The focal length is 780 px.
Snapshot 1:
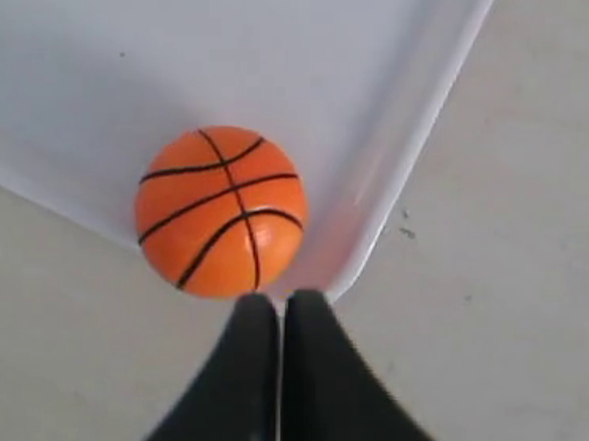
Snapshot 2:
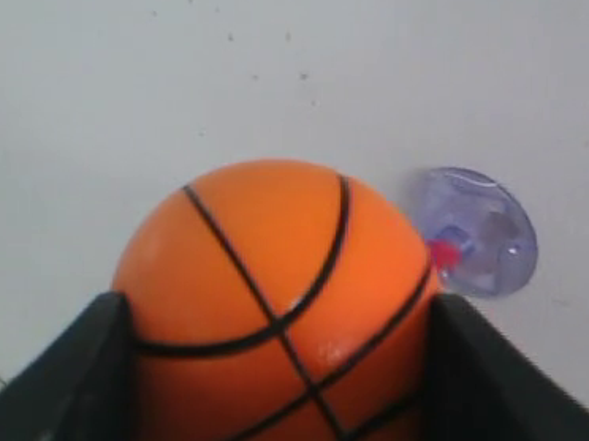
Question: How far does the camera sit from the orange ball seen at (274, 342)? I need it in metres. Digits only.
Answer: 0.104

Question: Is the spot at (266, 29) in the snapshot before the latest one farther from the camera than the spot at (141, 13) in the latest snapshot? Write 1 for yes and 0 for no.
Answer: 1

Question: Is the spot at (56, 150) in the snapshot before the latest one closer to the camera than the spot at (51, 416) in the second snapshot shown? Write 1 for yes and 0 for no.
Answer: 0

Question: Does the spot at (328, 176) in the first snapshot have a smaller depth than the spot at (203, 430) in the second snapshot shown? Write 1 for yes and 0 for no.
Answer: 0

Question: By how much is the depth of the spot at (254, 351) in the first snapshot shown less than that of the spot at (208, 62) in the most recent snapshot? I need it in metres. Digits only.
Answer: 0.159

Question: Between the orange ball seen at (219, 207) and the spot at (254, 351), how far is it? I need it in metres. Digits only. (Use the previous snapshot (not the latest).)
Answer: 0.153

